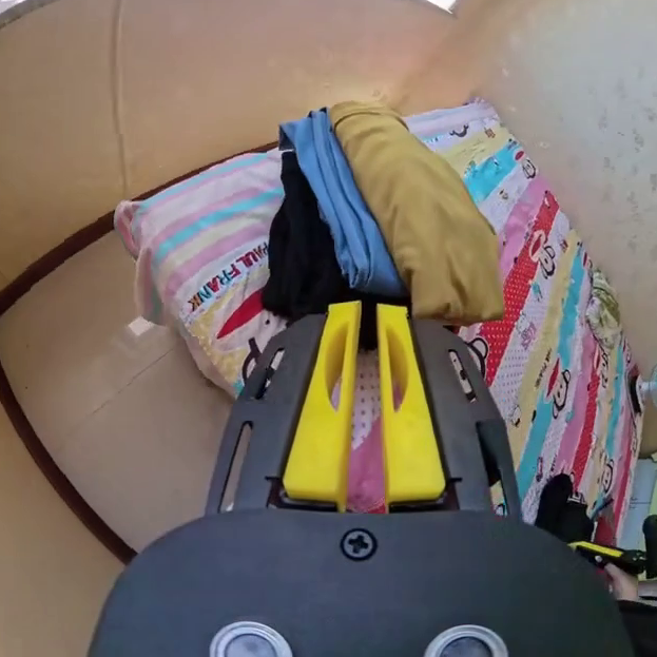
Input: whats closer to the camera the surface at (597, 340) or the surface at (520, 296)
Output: The surface at (520, 296).
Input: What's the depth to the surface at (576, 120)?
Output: ~0.893 metres.
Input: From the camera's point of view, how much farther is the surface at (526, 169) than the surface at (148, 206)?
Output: ~0.700 metres.
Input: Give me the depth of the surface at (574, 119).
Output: ~0.899 metres.
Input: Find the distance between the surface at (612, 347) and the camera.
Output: ~1.077 metres.
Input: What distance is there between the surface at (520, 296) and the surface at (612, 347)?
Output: ~0.900 metres.
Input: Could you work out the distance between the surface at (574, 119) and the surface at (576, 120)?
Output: ~0.012 metres.
